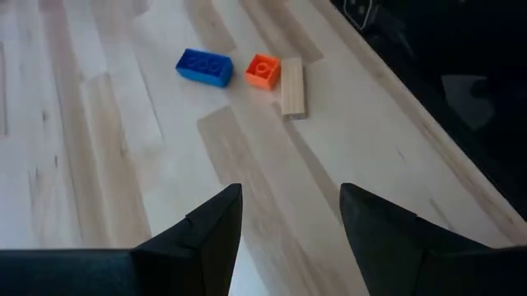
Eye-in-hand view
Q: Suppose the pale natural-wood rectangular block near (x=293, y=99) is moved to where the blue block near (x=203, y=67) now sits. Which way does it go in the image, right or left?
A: left
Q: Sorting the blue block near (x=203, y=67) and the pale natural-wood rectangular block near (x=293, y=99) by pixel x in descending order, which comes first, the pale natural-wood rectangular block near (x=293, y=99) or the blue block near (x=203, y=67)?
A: the pale natural-wood rectangular block
